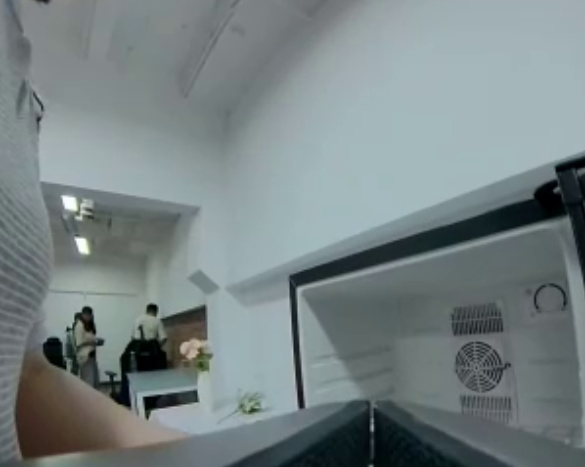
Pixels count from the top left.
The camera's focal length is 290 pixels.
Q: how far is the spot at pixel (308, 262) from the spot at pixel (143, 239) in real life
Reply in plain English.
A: They're about 4.60 m apart.
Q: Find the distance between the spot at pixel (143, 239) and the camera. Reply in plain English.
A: It's about 5.23 m away.
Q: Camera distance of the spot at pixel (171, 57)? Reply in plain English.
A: Estimated at 2.51 m.
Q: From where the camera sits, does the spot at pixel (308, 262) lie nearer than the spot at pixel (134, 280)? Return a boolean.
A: true
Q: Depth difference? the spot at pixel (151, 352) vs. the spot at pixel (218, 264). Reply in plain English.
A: by 1.25 m
